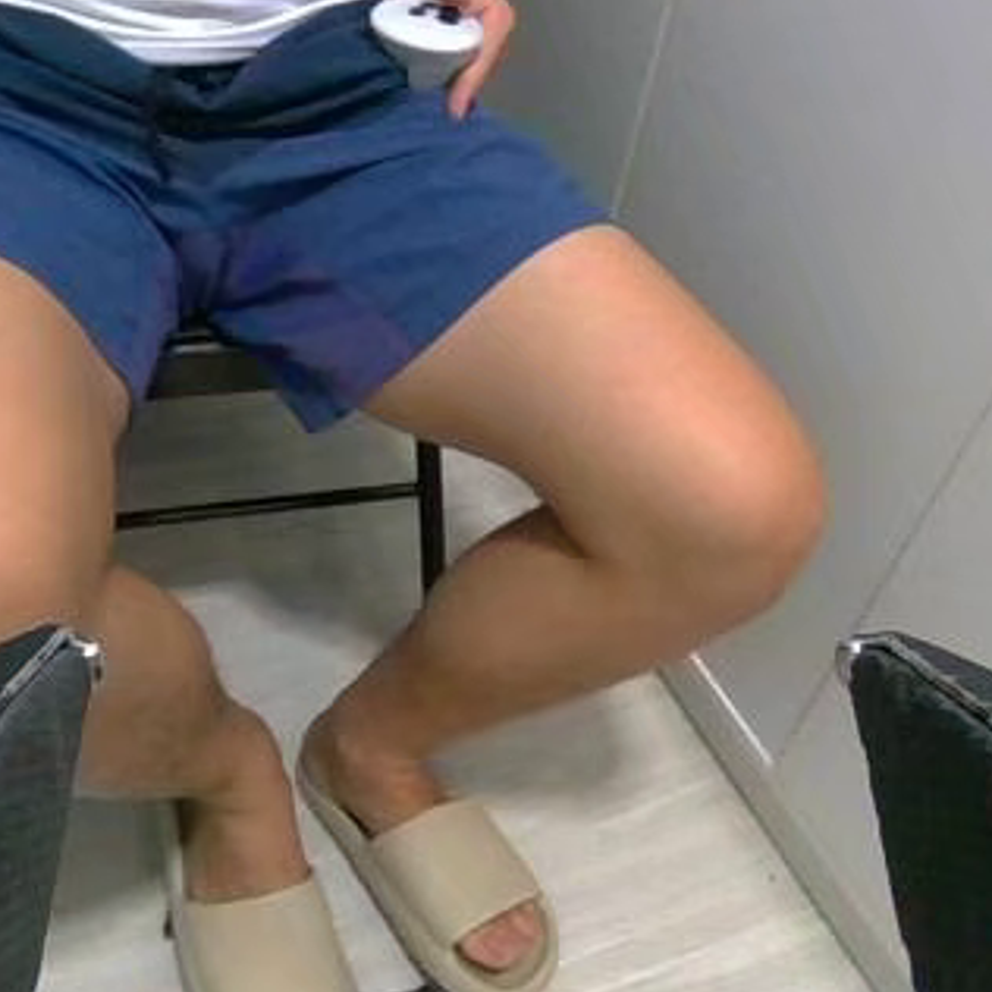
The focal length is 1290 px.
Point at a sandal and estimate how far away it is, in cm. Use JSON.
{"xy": [262, 962], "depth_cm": 82.4}
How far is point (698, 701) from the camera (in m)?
1.075
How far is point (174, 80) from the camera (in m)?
0.708
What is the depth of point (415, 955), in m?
0.893
